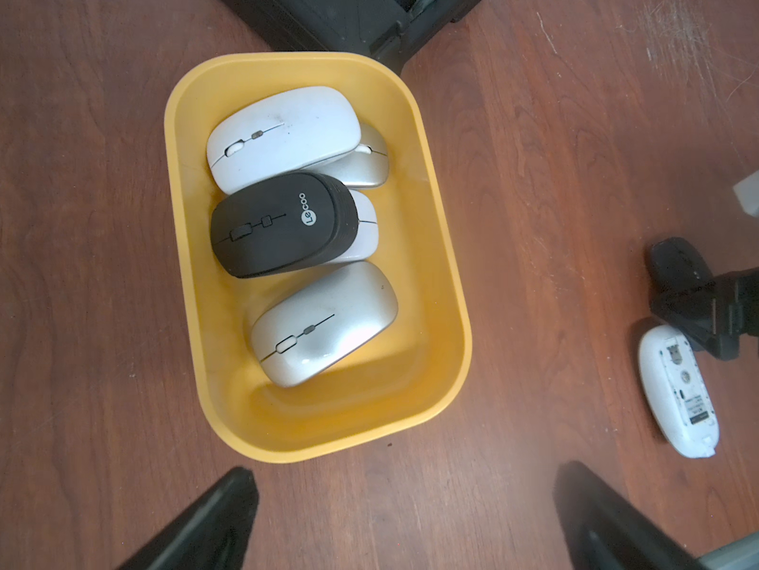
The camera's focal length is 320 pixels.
[request] Would turning the camera left swing it away from or toward the white mouse?
(A) toward
(B) away from
[reply] B
[request] Which side edge of the image is the white mouse close to, left or right?
(A) left
(B) right
[reply] B
